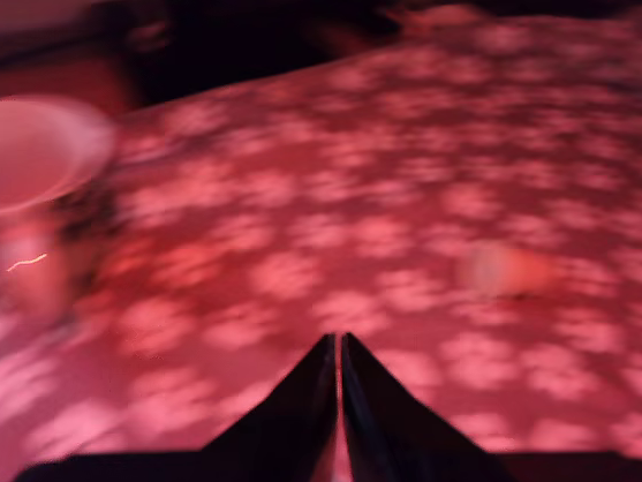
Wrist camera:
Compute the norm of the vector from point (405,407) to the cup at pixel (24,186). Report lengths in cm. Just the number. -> 27.2
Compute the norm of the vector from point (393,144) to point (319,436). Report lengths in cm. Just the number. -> 33.1
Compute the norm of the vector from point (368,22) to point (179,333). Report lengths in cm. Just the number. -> 38.3
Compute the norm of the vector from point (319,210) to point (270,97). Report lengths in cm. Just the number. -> 10.8
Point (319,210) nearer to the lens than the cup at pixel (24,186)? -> Nope.
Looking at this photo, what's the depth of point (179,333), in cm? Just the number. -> 27.0
